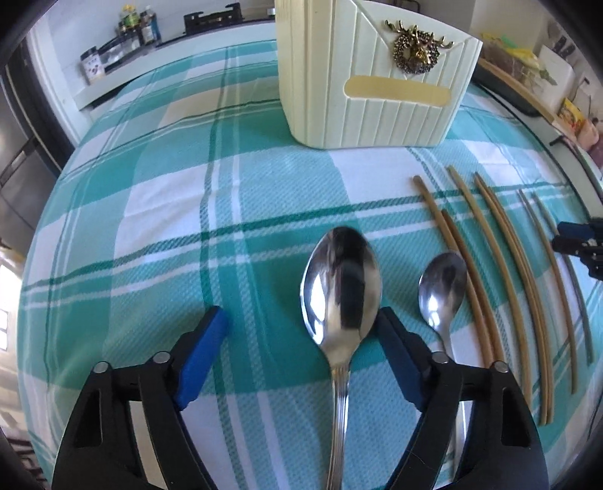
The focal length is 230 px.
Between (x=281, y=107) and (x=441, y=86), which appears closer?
(x=441, y=86)

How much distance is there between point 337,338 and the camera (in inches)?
3.90

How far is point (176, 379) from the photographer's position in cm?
6.2

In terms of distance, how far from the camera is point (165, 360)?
6.7 cm

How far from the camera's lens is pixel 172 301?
0.389 feet

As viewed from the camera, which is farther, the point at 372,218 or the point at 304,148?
the point at 304,148

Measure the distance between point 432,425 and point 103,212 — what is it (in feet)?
0.831

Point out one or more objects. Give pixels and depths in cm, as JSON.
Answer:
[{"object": "large steel spoon", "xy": [341, 286], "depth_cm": 10.3}, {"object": "smaller spoon", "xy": [443, 290], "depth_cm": 10.4}, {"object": "cream ribbed utensil holder", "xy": [377, 83], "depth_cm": 12.4}]

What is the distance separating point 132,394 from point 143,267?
0.094 m

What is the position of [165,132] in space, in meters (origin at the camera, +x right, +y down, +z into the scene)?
(-0.148, -0.130, 0.203)

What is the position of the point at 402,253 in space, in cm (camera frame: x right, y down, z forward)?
(6.3, 0.3, 13.3)

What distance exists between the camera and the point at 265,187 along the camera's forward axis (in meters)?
0.157

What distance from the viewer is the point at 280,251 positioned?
0.134m

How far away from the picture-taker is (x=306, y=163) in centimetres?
16.9

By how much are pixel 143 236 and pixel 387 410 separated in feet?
0.615

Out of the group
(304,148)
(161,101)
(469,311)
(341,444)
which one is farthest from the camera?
(161,101)

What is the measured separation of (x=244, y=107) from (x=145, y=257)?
18.6 cm

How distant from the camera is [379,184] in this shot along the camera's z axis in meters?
0.159
